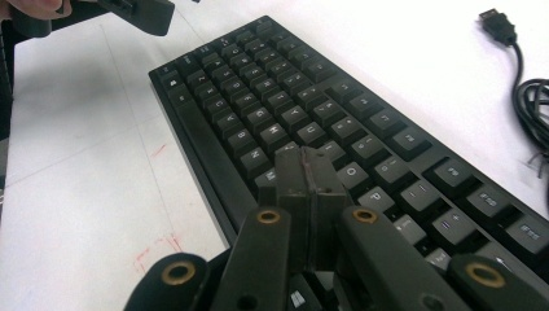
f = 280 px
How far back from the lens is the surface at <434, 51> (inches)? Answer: 9.2
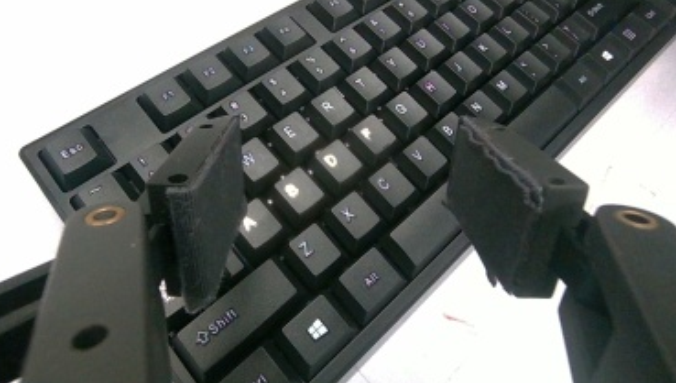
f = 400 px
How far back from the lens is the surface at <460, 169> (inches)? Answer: 4.0
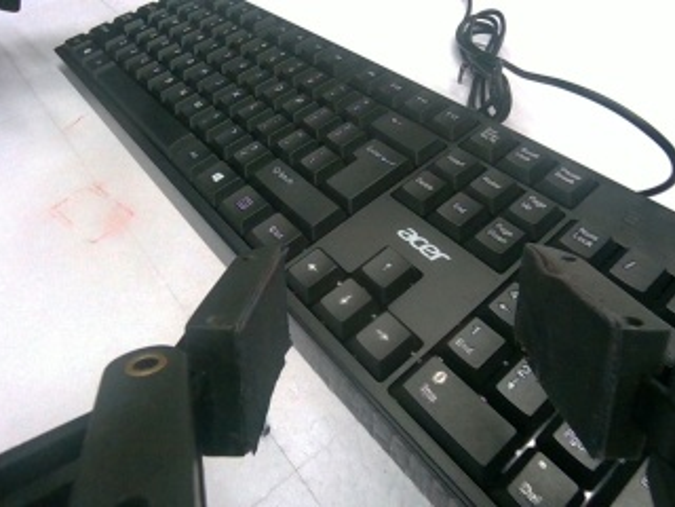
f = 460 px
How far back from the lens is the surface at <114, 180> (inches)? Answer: 9.9
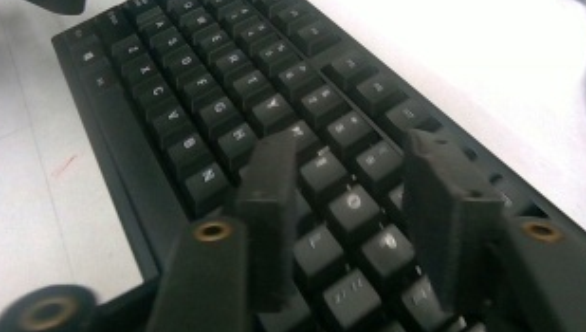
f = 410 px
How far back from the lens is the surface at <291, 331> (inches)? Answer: 4.9
